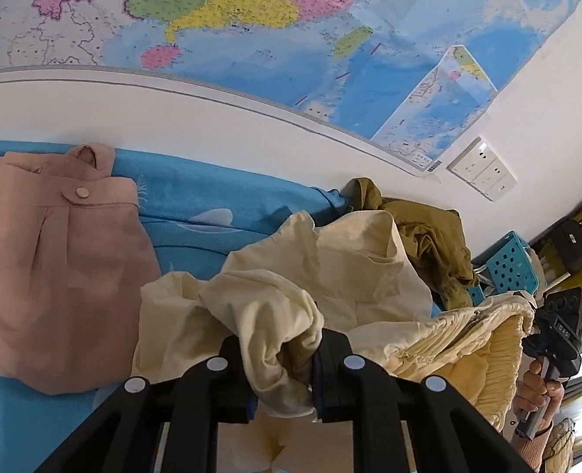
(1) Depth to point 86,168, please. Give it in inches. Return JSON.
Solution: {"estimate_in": 8.6}
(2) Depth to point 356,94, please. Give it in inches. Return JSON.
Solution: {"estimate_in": 10.9}
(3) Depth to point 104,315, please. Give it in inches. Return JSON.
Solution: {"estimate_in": 7.3}
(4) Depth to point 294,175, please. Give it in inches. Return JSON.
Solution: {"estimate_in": 15.0}
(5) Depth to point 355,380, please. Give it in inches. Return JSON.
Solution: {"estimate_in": 2.8}
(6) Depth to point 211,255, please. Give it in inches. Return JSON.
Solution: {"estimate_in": 12.3}
